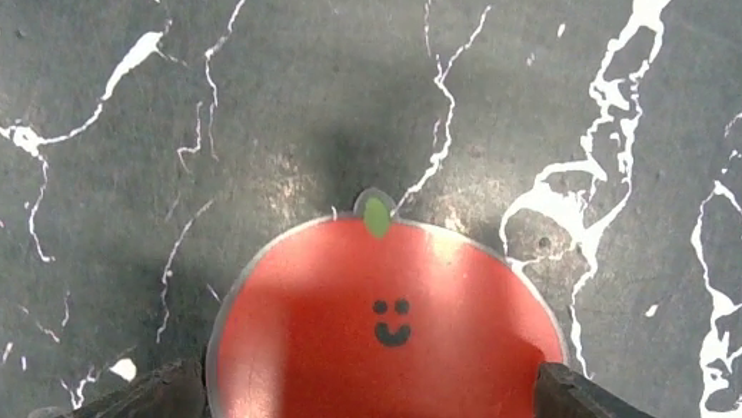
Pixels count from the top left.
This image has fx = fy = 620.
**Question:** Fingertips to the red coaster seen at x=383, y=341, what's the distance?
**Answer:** 1.0 centimeters

